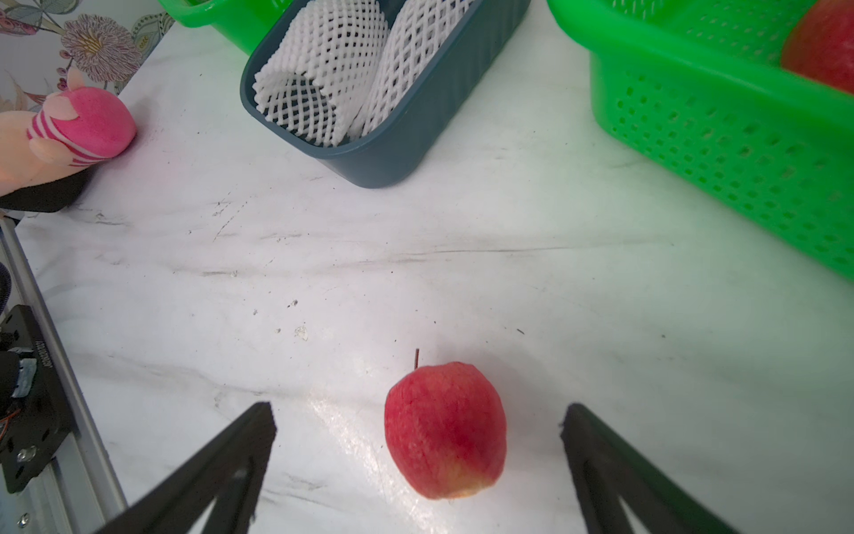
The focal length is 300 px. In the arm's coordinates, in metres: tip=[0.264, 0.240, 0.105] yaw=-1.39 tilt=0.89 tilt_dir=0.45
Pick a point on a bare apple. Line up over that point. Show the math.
Bare apple: at (445, 444)
Where the gripper would land: (446, 416)
Offset right in the picture: about -0.001 m
Offset up in the picture: about -0.010 m
Picture right, in the arm's axes = (cos(yaw), sin(yaw)) = (cos(-1.39), sin(-1.39)) = (0.180, -0.984)
Picture up, in the arm's axes = (-sin(yaw), cos(yaw)) = (0.984, 0.180)
Move = offset right * picture right + offset up * picture up = -0.001 * (0.180, -0.984) + (-0.010) * (0.984, 0.180) = (-0.010, -0.001) m
Goal = tip + move = (0.264, 0.240) + (-0.010, -0.001) = (0.254, 0.239) m
Distance to move = sqrt((-0.010)^2 + (-0.001)^2) = 0.010 m
Lined up before the move (within 0.02 m)? 0.010 < 0.02, so yes
